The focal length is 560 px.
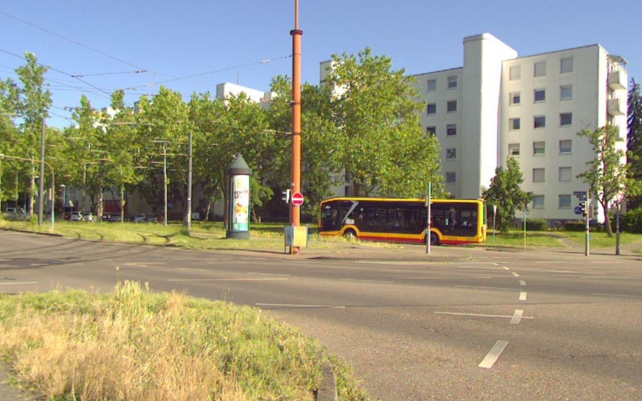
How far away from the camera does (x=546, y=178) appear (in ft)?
204

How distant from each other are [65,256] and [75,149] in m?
51.4

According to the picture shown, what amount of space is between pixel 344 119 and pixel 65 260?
38450 millimetres

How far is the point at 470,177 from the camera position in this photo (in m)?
62.8

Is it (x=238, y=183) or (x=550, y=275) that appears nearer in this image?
(x=550, y=275)

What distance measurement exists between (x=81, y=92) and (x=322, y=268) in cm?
5947

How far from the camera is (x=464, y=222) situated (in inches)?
1553

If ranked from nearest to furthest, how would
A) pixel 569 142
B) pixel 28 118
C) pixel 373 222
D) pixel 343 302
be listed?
pixel 343 302 → pixel 373 222 → pixel 28 118 → pixel 569 142

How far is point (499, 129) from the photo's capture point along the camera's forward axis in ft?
214

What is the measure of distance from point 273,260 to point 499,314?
34.2ft

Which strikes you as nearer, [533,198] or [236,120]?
[236,120]

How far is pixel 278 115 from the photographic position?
50650mm

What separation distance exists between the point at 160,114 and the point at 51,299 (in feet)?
147

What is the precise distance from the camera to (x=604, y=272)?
16.3 metres

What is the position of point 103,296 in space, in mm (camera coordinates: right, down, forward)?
(-2916, 1228, 7287)

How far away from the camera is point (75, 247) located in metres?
23.1

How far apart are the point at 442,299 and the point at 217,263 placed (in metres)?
8.54

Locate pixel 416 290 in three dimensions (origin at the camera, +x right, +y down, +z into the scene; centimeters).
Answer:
(185, 169, 1113)

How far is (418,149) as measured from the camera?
48445 mm

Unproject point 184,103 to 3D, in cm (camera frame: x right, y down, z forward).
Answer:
(-1296, -882, 5245)

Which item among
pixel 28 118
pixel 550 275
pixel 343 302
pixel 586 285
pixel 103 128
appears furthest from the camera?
pixel 103 128

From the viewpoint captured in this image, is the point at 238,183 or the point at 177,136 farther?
the point at 177,136

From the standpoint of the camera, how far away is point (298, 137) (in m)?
48.1
